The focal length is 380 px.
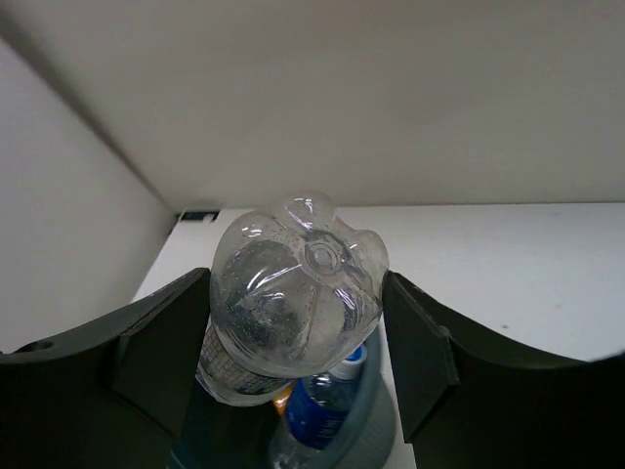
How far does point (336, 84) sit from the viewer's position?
0.52m

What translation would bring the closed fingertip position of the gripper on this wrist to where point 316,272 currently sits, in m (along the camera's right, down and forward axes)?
(0.008, -0.004, 0.005)

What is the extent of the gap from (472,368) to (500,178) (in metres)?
0.58

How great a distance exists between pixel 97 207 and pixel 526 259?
779 millimetres

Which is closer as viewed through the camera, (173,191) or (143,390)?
(143,390)

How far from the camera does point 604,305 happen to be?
1.576 ft

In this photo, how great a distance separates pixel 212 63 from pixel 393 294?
0.53 m

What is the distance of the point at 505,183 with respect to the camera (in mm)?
585

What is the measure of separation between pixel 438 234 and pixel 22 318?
0.72m

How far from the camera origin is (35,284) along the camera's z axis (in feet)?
2.17

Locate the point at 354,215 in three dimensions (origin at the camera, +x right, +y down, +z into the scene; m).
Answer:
(0.078, -0.047, 0.727)

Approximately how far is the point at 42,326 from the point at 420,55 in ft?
2.47

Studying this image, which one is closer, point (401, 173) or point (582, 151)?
point (582, 151)

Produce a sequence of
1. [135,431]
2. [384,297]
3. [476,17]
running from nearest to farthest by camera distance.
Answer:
[135,431], [384,297], [476,17]

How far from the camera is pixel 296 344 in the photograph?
0.491ft

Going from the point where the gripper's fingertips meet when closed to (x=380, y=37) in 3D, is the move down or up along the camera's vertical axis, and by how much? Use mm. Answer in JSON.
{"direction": "up", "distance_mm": 259}

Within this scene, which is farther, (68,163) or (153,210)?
(153,210)

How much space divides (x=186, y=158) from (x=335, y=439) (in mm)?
624

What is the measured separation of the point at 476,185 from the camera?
60.3 centimetres

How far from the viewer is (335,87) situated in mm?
529

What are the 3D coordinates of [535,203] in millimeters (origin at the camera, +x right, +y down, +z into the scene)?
(353, -58, 601)

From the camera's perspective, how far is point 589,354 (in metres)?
0.46

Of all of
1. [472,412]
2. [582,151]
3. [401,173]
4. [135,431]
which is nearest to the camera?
[472,412]

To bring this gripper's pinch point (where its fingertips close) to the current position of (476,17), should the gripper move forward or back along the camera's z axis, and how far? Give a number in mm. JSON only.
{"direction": "forward", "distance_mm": 260}

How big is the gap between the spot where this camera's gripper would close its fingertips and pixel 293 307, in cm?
1.0

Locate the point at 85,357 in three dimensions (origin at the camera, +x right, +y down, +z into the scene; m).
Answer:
(-0.042, 0.021, 0.069)

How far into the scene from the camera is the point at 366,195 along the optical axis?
0.70 metres
